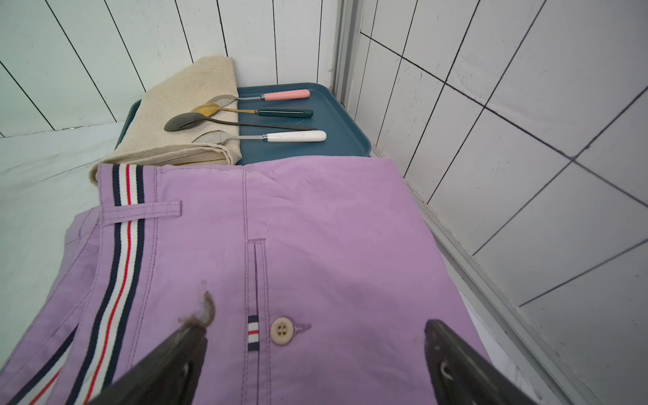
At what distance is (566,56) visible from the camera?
0.185 m

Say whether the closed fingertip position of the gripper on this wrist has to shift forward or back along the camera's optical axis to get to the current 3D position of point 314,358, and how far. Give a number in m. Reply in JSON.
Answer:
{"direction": "forward", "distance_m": 0.051}

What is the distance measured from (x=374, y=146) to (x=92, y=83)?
1.480 ft

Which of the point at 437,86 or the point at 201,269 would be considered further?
the point at 437,86

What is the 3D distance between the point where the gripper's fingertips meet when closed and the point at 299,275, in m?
0.080

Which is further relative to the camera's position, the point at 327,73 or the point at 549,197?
the point at 327,73

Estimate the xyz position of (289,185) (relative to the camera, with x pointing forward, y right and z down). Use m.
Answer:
(0.222, -0.028, -0.015)

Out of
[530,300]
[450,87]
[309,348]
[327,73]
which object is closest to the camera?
[309,348]

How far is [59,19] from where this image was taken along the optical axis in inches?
11.00

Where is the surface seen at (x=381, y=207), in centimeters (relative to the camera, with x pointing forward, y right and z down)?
(23.7, 6.7, 0.5)

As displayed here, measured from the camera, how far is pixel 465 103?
26.8cm

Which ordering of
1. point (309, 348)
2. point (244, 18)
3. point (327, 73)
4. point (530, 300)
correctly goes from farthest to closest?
point (327, 73)
point (244, 18)
point (530, 300)
point (309, 348)

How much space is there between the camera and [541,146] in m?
0.211

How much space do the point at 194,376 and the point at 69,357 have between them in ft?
0.355

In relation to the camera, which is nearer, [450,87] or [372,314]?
[372,314]

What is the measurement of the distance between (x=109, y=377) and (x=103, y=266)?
0.224ft

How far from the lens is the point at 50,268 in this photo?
0.591 feet

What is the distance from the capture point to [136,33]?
316mm

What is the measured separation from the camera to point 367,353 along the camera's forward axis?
15.4 centimetres

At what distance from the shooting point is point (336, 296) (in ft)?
0.559

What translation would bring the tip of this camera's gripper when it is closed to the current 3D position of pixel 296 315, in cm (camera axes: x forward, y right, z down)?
(6.4, -1.6, 2.3)

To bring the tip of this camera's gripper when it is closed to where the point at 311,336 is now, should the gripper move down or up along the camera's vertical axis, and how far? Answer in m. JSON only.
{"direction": "down", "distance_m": 0.034}

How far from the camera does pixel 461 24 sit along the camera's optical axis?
0.253m

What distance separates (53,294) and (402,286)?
0.251 meters

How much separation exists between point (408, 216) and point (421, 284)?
0.245 ft

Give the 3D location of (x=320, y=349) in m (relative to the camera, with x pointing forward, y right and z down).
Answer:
(0.150, 0.002, 0.091)

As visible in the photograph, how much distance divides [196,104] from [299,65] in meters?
0.200
